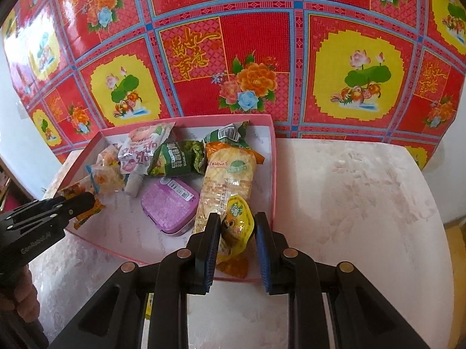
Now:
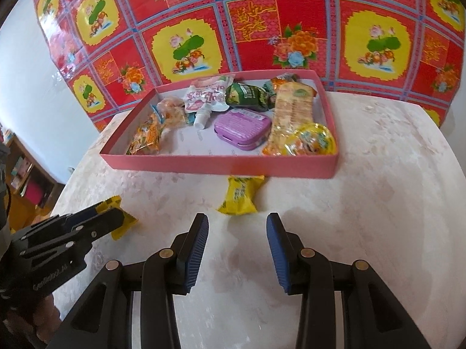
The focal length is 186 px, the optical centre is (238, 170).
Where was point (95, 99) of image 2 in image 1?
[52, 134]
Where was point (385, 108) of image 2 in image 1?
[361, 161]
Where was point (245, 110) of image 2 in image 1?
[174, 181]
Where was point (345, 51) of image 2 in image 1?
[315, 88]
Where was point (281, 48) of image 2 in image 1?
[228, 87]
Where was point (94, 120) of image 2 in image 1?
[55, 153]
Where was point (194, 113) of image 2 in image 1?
[128, 175]
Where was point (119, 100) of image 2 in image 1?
[72, 138]
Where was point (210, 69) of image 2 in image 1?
[149, 113]
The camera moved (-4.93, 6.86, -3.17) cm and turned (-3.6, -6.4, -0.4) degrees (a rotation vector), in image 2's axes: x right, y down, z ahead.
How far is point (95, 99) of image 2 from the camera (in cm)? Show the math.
In image 1: (52, 134)
Lens distortion: too large to triangulate
Depth by eye ≈ 32.5 cm
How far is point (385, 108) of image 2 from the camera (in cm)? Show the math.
In image 1: (361, 161)
Lens distortion: too large to triangulate
Depth by eye ≈ 19.3 cm
